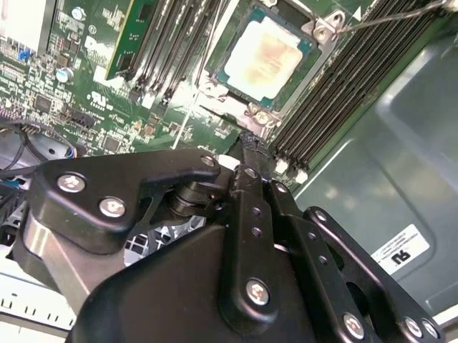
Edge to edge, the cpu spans 43 millimeters.
